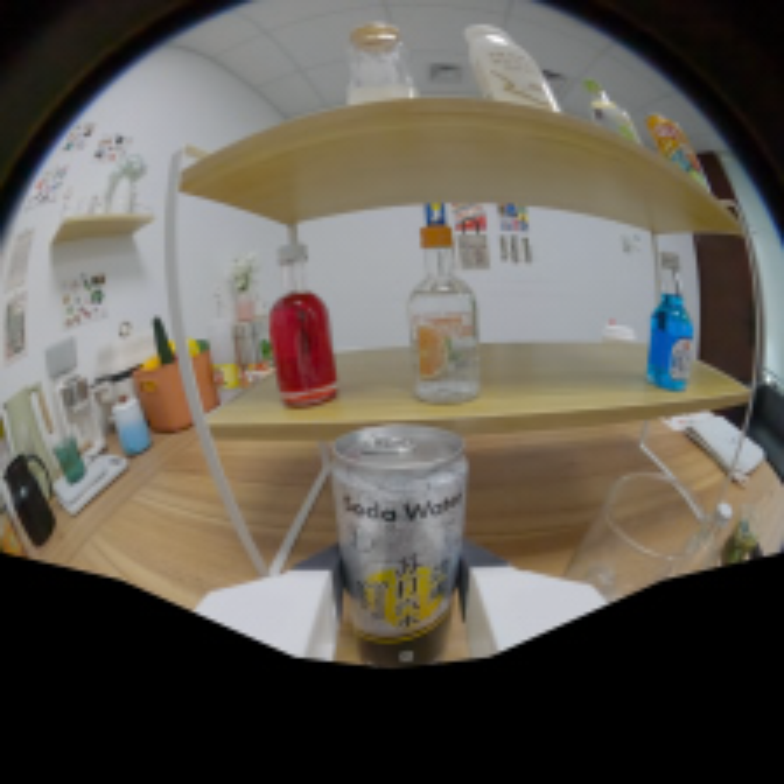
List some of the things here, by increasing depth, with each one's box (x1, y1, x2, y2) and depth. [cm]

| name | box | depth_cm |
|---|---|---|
| clear glass bottle | [410, 224, 480, 402] | 15.0 |
| wooden two-tier shelf | [182, 98, 749, 441] | 15.4 |
| red glass bottle | [270, 245, 336, 406] | 16.5 |
| orange basket | [133, 350, 220, 434] | 51.2 |

